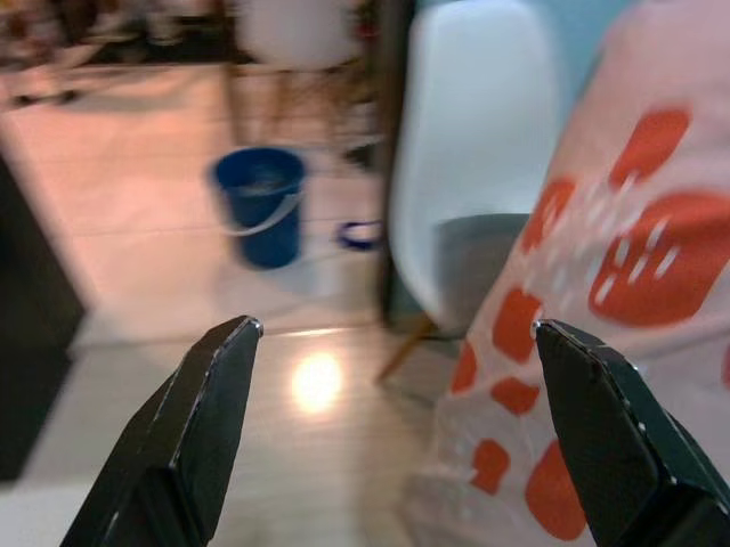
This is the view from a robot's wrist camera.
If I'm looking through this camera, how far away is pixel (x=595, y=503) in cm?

8.1

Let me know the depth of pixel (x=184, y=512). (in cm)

7.0

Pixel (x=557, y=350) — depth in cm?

10.1

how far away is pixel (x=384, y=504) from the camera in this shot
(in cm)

83.4

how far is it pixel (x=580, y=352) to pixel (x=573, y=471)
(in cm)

2.3

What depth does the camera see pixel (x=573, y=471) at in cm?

8.9

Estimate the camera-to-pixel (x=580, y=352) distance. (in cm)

9.1

